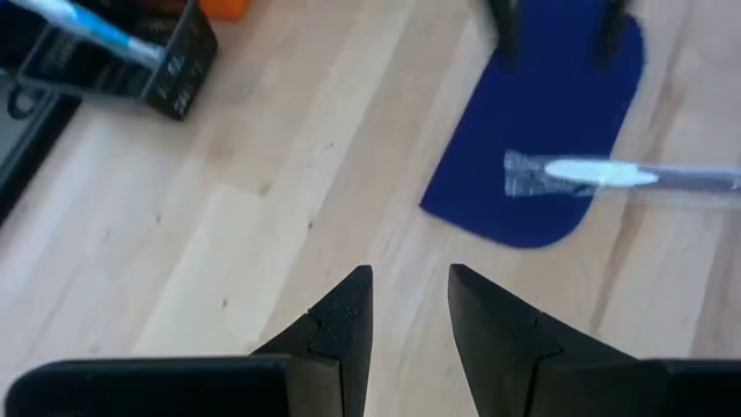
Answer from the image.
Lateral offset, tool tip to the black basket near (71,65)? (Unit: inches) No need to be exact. left: 12 in
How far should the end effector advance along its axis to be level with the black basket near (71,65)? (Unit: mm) 282 mm
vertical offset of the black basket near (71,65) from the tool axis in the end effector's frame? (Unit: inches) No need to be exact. up: 3 in
